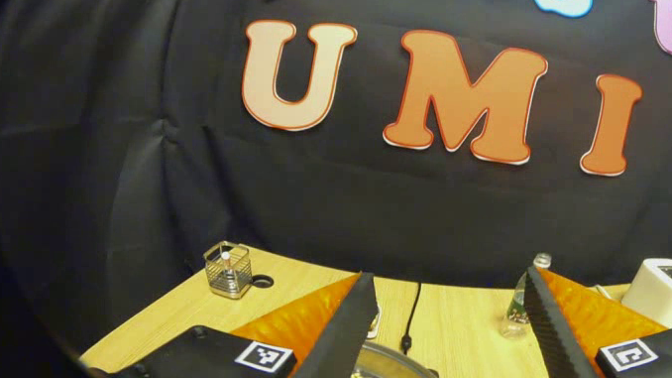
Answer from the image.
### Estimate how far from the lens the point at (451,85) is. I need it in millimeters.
700

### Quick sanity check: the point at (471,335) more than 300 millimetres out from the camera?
yep

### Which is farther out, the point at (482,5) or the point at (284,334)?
point at (482,5)

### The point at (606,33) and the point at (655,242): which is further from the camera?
point at (655,242)

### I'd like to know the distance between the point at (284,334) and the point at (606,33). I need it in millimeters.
1000

